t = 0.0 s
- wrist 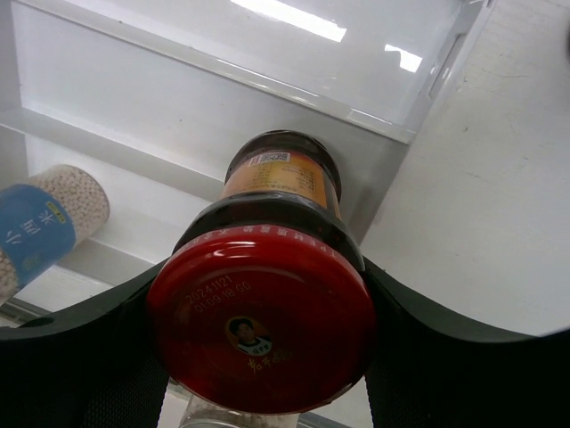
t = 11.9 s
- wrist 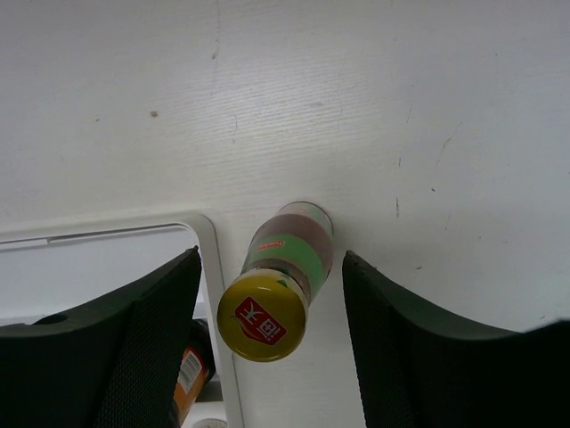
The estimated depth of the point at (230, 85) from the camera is 0.299 m.
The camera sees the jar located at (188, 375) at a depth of 0.261 m.
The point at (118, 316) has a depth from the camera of 0.080 m.
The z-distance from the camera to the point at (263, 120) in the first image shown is 0.226 m.
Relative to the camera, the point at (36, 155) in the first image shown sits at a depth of 0.274 m.
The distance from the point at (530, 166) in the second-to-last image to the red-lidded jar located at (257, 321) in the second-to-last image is 0.206 m.
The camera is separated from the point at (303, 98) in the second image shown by 0.293 m.
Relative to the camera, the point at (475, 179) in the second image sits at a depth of 0.285 m.
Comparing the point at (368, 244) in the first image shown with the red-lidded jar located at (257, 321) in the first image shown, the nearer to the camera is the red-lidded jar located at (257, 321) in the first image shown.
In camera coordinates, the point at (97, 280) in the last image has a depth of 0.334 m.
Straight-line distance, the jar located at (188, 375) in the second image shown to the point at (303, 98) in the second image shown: 0.238 m.
